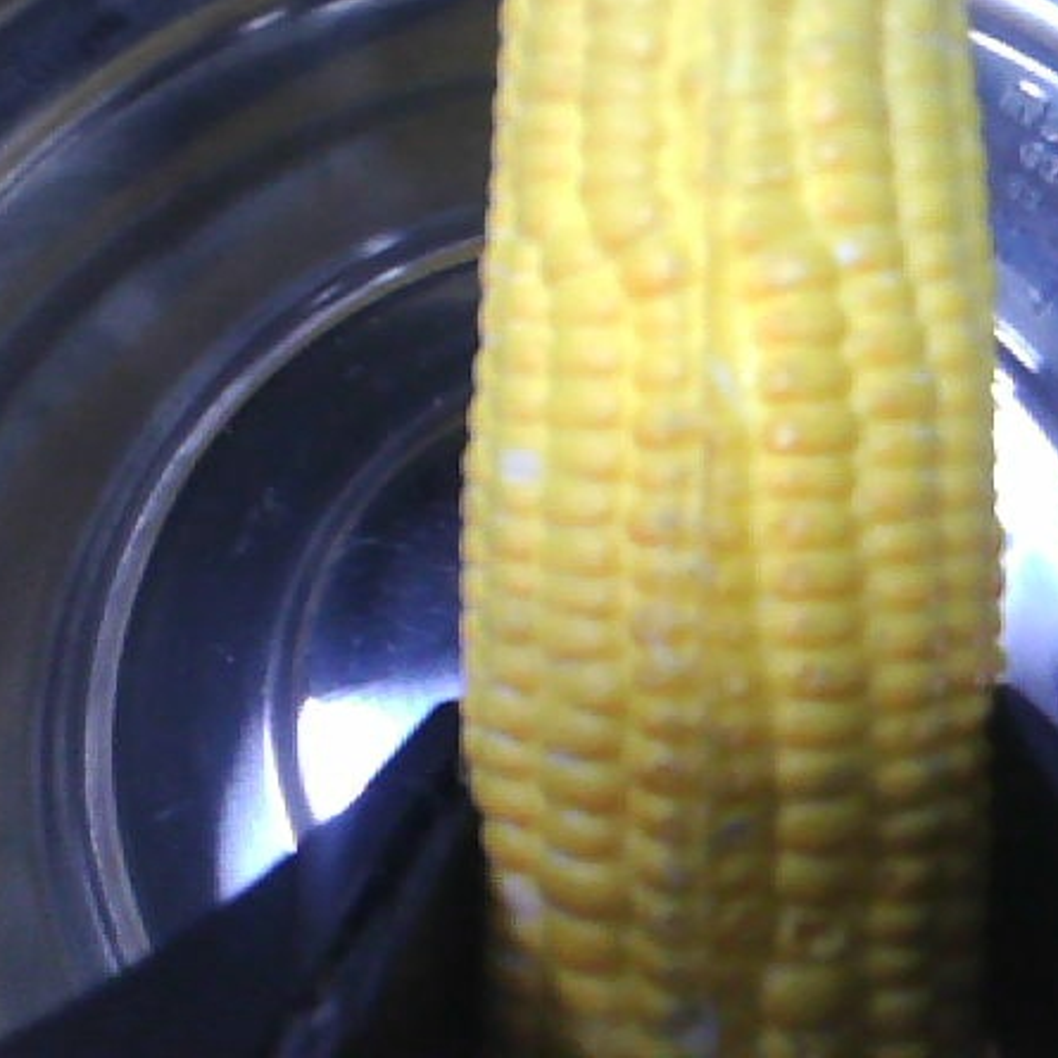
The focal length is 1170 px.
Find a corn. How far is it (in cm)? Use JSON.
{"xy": [728, 521], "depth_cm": 8.0}
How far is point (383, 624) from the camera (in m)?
0.221
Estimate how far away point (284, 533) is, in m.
0.218
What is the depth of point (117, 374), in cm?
18.7
